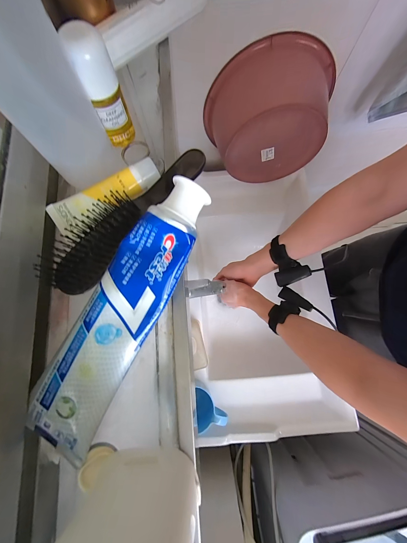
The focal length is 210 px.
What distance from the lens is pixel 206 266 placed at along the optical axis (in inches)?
28.22

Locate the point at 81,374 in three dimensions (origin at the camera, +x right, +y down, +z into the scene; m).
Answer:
(-0.077, 0.065, 0.135)

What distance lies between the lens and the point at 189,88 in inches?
19.77

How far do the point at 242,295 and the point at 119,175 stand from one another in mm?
400

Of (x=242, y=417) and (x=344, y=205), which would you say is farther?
(x=242, y=417)

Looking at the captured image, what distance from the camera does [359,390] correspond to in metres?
0.282

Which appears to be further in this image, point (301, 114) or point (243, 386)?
point (243, 386)

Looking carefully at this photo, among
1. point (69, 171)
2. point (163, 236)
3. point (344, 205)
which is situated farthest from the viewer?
point (344, 205)

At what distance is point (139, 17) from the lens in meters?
0.188

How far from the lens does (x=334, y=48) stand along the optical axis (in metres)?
0.437

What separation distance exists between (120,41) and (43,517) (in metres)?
0.555

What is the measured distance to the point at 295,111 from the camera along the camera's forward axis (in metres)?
0.426

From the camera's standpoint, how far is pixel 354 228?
1.159 ft

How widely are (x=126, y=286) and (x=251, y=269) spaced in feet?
1.361

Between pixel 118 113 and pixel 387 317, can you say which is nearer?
pixel 118 113

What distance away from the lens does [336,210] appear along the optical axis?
0.350 m

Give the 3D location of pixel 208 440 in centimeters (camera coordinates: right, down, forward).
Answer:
(1.0, 38.3, 48.5)

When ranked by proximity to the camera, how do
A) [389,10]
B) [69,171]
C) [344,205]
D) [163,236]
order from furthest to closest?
[389,10]
[344,205]
[69,171]
[163,236]

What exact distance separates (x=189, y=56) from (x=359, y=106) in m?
0.462

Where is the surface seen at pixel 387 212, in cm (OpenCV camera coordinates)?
(26.4, -8.4, 30.8)

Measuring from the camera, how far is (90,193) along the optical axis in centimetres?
16.9

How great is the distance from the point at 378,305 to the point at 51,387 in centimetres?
58.8

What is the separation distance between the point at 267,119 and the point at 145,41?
317 millimetres
